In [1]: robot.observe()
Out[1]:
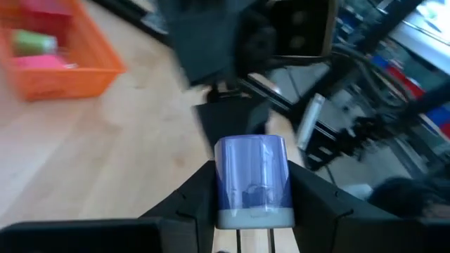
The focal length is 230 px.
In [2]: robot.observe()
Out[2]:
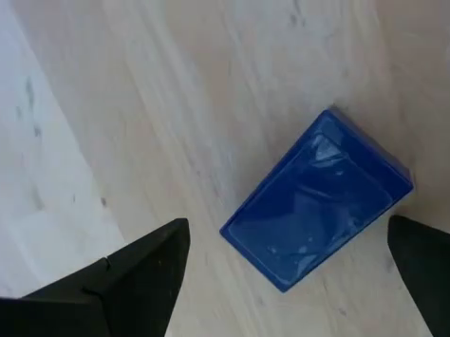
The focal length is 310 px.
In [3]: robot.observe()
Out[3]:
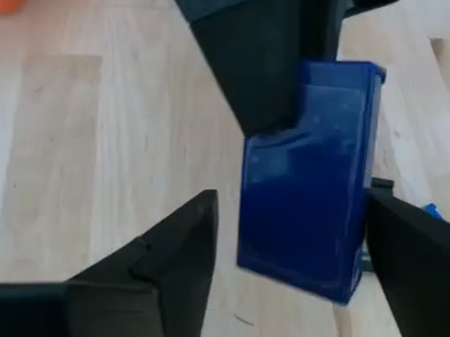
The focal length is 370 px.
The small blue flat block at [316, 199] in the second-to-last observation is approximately 3.1 centimeters in width.
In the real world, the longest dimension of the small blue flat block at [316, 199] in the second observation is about 5.5 centimeters.
